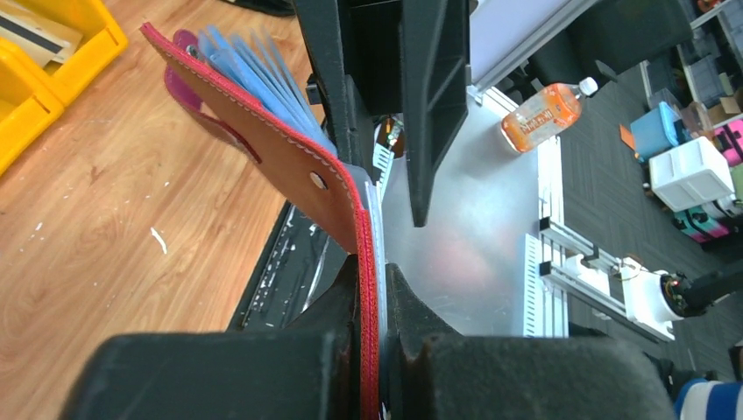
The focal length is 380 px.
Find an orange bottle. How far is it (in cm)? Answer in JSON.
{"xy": [548, 113], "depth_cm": 77.5}
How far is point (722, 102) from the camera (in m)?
3.611
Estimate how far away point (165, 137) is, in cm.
47.0
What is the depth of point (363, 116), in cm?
15.1
